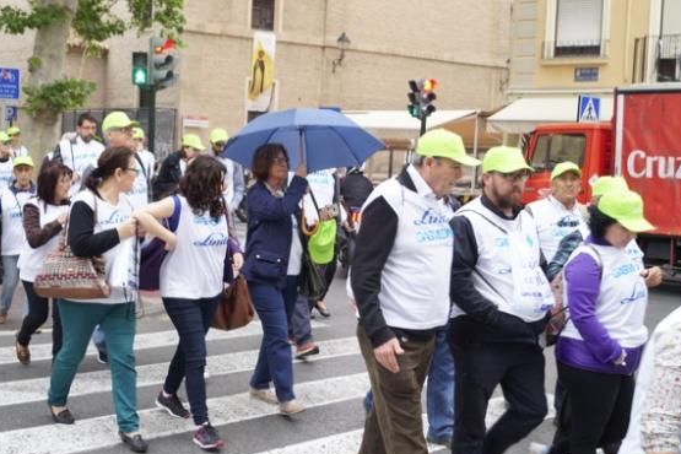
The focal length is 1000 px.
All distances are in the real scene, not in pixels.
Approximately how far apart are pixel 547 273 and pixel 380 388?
98.6 inches

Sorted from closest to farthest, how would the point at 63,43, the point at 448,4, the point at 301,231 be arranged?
1. the point at 301,231
2. the point at 63,43
3. the point at 448,4

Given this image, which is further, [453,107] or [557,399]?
[453,107]

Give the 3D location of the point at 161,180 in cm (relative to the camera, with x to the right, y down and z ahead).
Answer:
(-197, -50, 1081)

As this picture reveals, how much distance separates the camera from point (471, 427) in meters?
4.98

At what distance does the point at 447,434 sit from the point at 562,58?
63.4 ft

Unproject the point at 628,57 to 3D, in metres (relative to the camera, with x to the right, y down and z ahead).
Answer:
(6.61, -3.91, 23.34)

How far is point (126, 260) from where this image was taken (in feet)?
19.6

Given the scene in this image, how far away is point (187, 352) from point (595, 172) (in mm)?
11427

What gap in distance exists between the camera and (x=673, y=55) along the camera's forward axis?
899 inches

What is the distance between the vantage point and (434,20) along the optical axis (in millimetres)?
39544

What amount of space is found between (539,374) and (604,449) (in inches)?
23.6

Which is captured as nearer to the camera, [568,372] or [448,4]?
[568,372]

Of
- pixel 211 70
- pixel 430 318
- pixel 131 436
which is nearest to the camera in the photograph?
pixel 430 318

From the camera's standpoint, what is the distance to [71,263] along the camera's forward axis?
596 cm

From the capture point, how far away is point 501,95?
137 feet

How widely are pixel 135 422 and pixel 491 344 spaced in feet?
7.55

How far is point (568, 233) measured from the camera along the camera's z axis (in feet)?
21.7

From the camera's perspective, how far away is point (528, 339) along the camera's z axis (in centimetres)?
498

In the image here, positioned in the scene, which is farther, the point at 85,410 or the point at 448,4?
the point at 448,4

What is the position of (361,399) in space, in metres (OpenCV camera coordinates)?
(0.15, 1.29, 7.50)

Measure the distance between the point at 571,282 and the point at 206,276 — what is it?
7.83ft

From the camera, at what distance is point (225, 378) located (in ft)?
26.5
